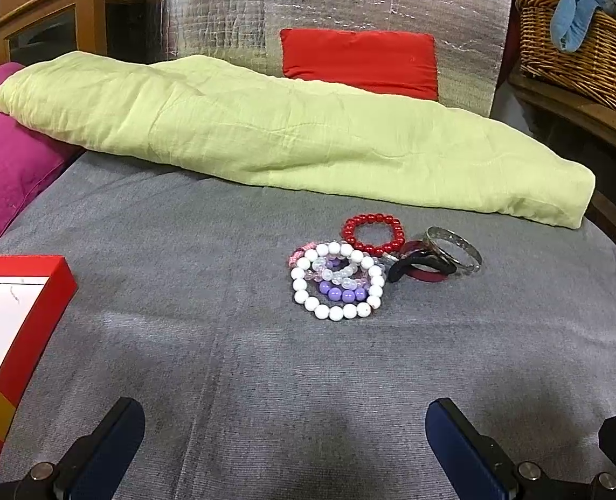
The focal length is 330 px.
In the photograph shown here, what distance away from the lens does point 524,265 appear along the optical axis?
299mm

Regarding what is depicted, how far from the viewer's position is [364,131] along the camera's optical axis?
1.209ft

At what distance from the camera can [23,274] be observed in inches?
7.91

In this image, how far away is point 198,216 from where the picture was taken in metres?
0.309

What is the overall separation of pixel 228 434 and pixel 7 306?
0.217m

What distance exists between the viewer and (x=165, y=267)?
0.804 ft

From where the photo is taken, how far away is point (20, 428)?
0.380 ft

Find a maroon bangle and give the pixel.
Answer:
(423, 276)

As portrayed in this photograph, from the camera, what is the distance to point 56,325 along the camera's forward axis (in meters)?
0.182

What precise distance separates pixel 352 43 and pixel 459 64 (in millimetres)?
310

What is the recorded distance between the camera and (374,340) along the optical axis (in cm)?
20.3

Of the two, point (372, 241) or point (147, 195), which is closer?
point (372, 241)

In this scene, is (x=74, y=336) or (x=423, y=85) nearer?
(x=74, y=336)

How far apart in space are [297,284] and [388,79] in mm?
723

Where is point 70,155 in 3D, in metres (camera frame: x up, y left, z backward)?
(0.155, 0.336, -0.378)

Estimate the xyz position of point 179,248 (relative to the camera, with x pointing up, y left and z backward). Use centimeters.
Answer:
(0.3, 10.9, -26.6)

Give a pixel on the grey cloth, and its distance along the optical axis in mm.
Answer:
(261, 367), 180 mm

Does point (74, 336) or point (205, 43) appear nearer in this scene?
point (74, 336)

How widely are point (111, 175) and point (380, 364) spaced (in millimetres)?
394
